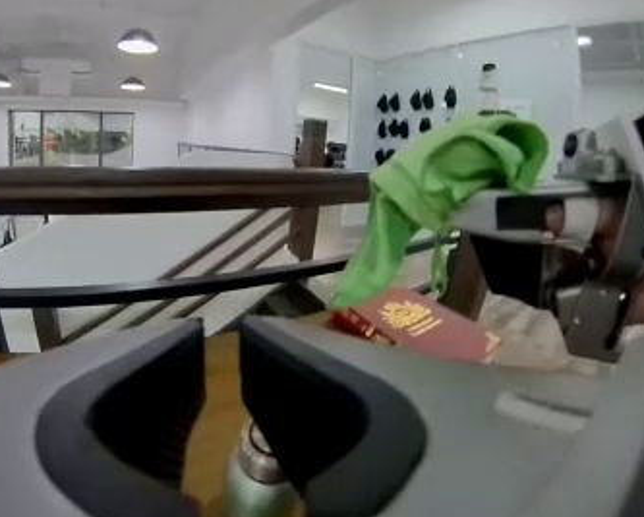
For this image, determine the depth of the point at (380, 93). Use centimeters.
370.0 centimeters.
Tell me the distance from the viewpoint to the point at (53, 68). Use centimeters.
285.9 centimeters.
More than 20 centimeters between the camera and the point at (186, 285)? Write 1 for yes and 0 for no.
1
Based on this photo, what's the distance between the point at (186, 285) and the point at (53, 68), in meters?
5.854 meters.
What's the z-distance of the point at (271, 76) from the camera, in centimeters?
266.8 centimeters.
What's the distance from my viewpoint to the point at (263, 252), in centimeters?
231.8 centimeters.
